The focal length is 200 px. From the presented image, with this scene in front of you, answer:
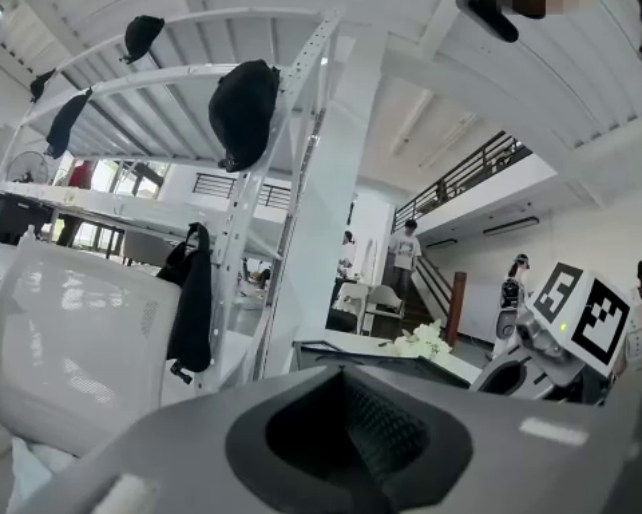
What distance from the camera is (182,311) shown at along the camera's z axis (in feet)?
0.921

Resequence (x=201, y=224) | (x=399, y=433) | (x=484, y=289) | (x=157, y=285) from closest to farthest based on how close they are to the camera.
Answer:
(x=399, y=433)
(x=157, y=285)
(x=201, y=224)
(x=484, y=289)

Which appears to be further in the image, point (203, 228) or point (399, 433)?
point (203, 228)

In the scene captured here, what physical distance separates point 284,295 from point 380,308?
7.389 ft

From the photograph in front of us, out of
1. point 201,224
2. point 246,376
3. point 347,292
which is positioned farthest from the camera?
point 347,292

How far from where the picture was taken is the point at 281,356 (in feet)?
2.517

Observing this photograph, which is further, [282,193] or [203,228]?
[282,193]

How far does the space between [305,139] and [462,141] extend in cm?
469.2

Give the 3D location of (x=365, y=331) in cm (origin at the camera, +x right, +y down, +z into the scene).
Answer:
(63.4, 107.7, 274.2)

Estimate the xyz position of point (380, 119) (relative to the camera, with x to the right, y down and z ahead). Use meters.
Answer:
(1.304, -3.215, 4.075)

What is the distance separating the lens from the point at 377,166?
5409mm

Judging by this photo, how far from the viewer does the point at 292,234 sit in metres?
0.828

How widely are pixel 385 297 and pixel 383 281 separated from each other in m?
0.457

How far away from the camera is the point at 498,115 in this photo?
1.190 metres

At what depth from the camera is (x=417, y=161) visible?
4.853m

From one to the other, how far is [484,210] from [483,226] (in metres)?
0.863

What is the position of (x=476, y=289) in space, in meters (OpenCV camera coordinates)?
(3.252, 0.668, 3.463)

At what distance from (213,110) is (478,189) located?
12.871 ft

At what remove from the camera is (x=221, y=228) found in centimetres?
36.2

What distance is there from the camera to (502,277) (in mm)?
2928

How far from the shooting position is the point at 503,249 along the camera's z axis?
3007 mm

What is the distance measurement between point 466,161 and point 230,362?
15.971 ft

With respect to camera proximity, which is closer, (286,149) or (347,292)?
(286,149)
